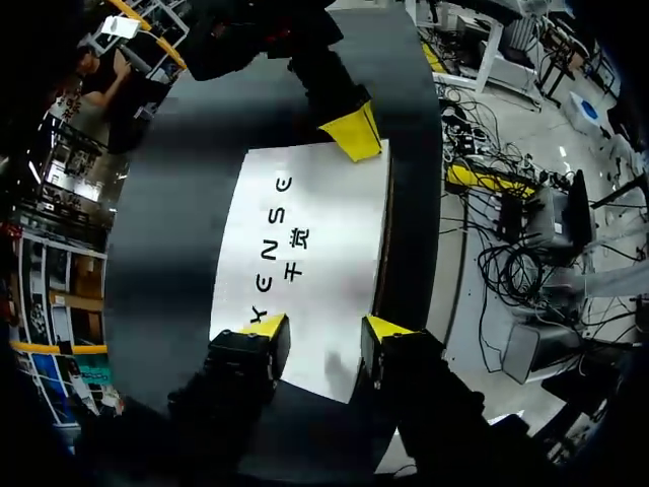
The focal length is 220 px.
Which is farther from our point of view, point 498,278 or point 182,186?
point 498,278

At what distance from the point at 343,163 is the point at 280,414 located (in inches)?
10.22

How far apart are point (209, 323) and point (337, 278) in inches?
7.16

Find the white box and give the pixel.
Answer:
(309, 245)

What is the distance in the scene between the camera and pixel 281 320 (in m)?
0.100

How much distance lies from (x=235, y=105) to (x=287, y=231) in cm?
26.8

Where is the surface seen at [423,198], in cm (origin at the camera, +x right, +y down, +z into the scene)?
(9.2, -3.8, 18.6)

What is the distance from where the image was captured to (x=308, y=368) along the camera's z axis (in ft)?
0.448

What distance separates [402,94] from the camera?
210 millimetres

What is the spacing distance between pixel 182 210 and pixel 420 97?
0.357 m

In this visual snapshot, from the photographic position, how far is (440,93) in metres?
0.994

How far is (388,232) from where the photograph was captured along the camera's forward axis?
0.187m

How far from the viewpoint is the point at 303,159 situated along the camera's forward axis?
0.169 metres

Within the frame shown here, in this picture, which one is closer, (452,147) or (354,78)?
(354,78)

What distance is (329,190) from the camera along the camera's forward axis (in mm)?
153

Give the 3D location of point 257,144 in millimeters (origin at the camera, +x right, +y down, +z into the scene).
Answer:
(-88, -119, 243)

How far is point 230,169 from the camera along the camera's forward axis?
0.810ft

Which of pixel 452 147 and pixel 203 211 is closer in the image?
pixel 203 211
